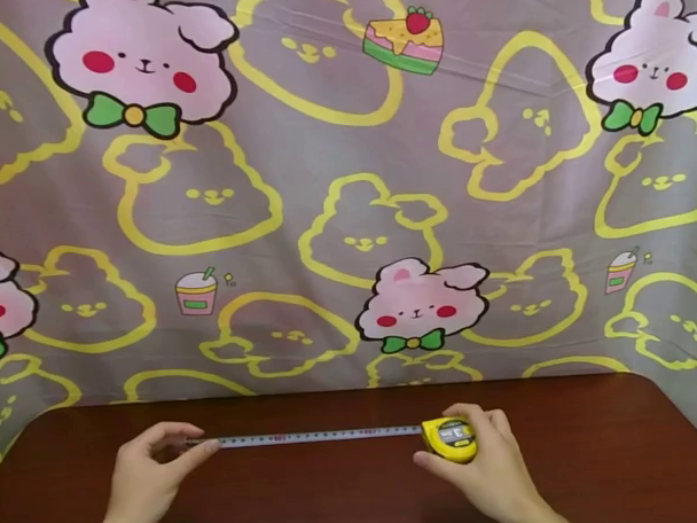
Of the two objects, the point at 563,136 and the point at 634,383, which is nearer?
the point at 563,136

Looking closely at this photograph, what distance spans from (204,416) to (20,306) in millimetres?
319

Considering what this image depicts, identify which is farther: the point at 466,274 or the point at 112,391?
the point at 112,391

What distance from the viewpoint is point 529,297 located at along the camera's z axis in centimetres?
77.8

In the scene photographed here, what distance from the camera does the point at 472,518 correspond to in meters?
0.664

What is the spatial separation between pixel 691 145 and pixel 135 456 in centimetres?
80.0

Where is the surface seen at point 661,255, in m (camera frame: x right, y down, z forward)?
(0.470, -0.010, 0.783)

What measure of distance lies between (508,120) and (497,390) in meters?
0.493

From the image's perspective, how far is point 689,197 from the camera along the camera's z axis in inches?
29.14

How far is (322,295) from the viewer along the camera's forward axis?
76.5 cm

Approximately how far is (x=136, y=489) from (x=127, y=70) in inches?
18.94

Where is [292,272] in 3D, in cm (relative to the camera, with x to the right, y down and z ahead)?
(-7.4, 1.6, 74.5)

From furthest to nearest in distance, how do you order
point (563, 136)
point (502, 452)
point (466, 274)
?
point (466, 274), point (563, 136), point (502, 452)

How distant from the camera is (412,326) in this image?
809mm

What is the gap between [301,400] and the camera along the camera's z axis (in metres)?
0.893

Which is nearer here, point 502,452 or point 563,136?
point 502,452

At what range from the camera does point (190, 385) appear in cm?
87.2

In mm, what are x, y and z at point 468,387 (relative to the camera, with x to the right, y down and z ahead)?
(200, 232, 890)

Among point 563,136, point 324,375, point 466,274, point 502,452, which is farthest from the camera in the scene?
point 324,375

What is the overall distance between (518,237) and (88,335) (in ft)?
2.045

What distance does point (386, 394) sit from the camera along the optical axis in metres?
0.890

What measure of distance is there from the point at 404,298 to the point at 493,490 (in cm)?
32.3

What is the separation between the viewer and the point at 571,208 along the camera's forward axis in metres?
0.701
